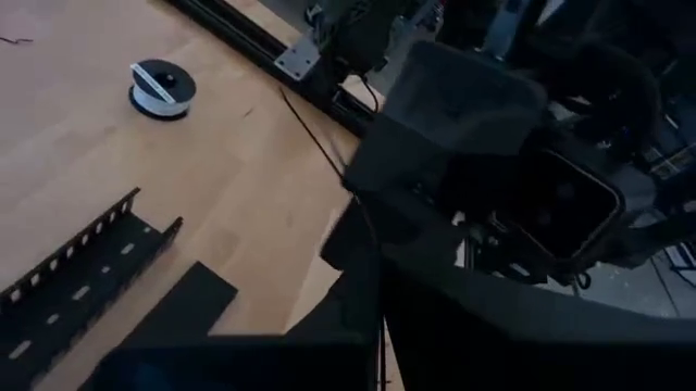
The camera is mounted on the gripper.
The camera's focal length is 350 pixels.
Query: What's the distance from my viewpoint to the spot at column 207, row 109? Report lengths in inches.
Result: 18.2
Query: depth from camera for the spot at column 346, row 58
Report lengths in inches.
Result: 21.0
Query: Looking at this photo, is the spot at column 77, row 312 farther from the camera than the spot at column 212, row 256?
Result: no
Query: Which one is closer to the lens, the spot at column 84, row 151 or the spot at column 270, row 173, in this image?
Result: spot at column 84, row 151
Query: How far back from the lens is the spot at column 218, row 59? Report lengths in inches.
Result: 20.6
Query: The spot at column 84, row 151 to the spot at column 77, row 312, how far? Report lengths in inches.
Result: 6.5
